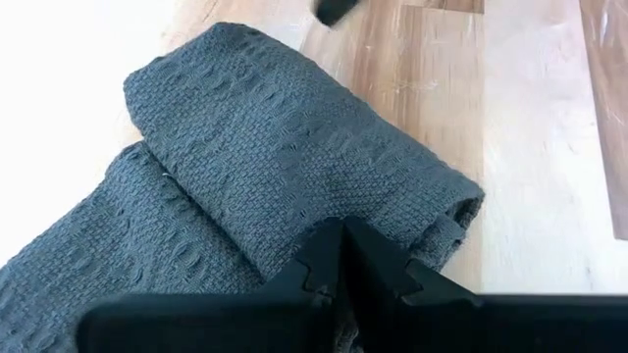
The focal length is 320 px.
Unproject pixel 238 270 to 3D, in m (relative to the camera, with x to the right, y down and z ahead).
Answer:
(-0.027, 0.031, 0.109)

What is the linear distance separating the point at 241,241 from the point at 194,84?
0.231 ft

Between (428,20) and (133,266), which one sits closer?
(133,266)

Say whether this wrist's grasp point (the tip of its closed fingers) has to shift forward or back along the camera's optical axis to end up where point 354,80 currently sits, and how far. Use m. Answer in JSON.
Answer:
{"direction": "forward", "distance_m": 0.029}

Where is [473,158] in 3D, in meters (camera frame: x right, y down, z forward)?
(0.060, -0.008, 0.121)

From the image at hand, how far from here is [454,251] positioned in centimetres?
10.9

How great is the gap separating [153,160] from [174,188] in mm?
16

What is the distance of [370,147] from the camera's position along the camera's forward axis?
0.387 feet

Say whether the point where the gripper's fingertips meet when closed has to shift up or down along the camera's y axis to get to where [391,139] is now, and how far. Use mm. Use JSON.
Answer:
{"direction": "up", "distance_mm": 34}

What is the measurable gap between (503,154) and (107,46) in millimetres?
180

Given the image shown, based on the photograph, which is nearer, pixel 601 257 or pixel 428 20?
pixel 601 257

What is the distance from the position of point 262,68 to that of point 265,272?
84mm

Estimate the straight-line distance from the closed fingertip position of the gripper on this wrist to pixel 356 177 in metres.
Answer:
0.020

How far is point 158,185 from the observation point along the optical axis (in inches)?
4.80

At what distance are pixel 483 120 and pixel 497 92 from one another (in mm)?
16

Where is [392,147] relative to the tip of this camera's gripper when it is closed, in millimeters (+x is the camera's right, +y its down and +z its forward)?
(18, -31, 8)

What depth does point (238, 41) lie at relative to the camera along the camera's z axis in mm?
141

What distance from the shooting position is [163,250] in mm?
112

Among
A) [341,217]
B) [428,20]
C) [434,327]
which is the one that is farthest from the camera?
[428,20]

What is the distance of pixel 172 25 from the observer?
0.152 meters

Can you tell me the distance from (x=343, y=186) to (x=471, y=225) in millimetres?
48

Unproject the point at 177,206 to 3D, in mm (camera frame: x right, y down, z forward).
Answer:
(-52, 10, 119)

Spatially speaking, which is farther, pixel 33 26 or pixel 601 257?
pixel 33 26

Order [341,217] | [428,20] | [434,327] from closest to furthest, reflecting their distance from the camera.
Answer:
[434,327] → [341,217] → [428,20]

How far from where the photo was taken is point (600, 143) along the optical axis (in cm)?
12.2

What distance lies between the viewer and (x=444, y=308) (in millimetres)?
43

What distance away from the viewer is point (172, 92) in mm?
132
